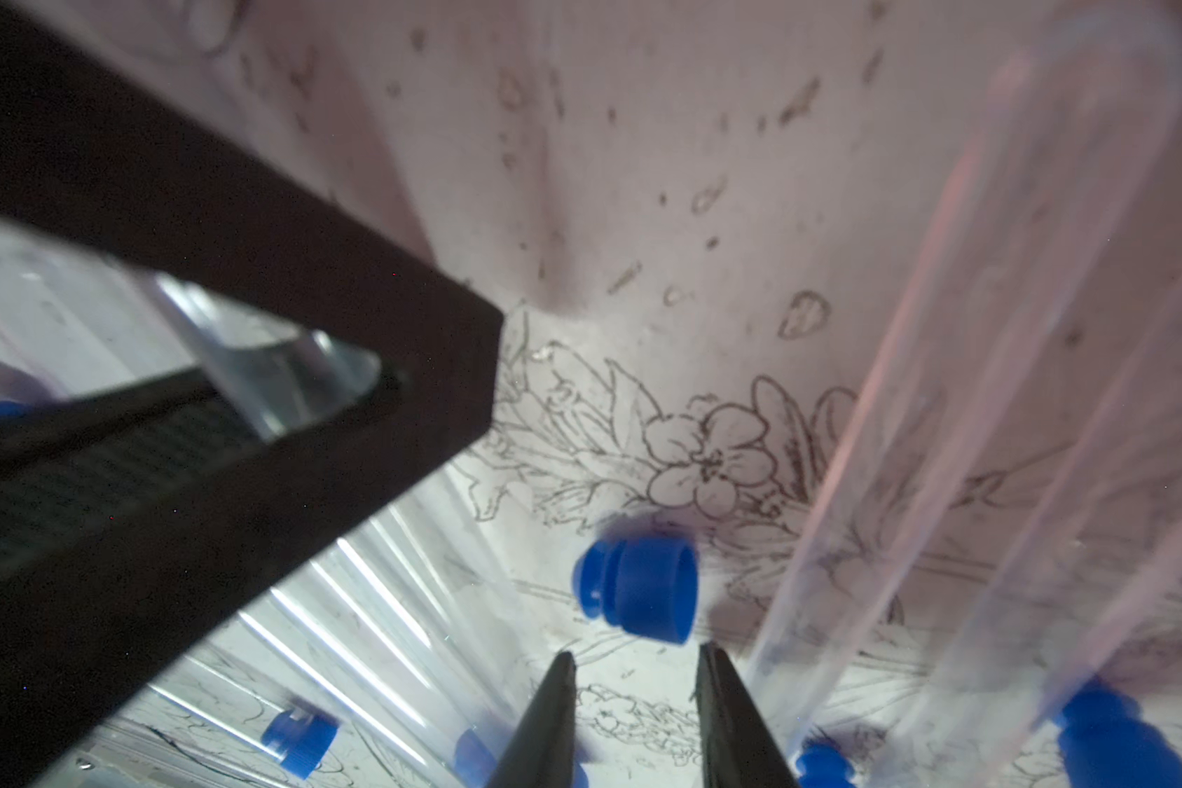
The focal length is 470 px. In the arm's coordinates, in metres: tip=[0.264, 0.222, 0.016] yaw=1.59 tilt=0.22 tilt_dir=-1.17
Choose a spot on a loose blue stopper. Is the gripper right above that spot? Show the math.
Loose blue stopper: at (637, 589)
Spot straight below the gripper: (650, 636)
Gap right in the image ≈ 0.000 m
Gap up in the image ≈ 0.027 m
Image right, in the arm's axes = (cos(yaw), sin(yaw)) = (cos(1.59), sin(1.59)) = (-0.019, 1.000)
Image up, in the arm's axes = (-sin(yaw), cos(yaw)) = (-1.000, -0.019)
Move = gap right * image right + gap up * image up = 0.000 * (-0.019, 1.000) + 0.027 * (-1.000, -0.019) = (-0.027, -0.001) m
Goal = tip + move = (0.264, 0.222) + (-0.027, -0.001) = (0.237, 0.221) m
Length of the move = sqrt((-0.027)^2 + (-0.001)^2) = 0.027 m
Lined up (within 0.02 m)? 0.027 >= 0.02, so no
